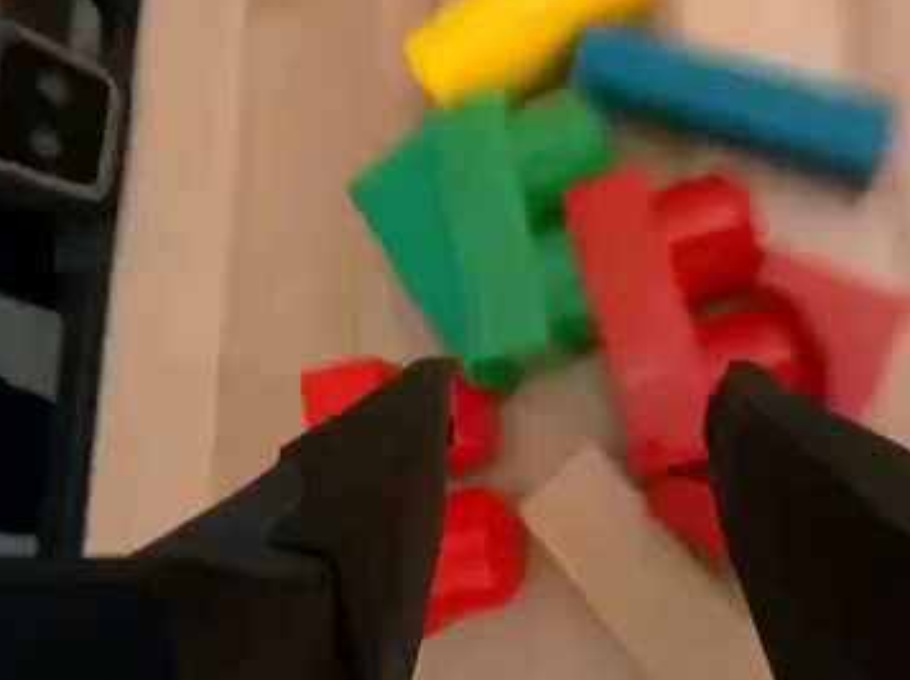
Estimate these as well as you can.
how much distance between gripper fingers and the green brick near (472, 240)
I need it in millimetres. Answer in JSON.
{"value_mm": 78}
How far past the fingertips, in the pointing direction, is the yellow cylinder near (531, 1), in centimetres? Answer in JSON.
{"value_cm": 10.8}
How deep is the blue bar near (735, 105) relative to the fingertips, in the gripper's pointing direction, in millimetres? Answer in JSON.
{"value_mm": 84}
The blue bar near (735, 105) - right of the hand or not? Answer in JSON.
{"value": true}
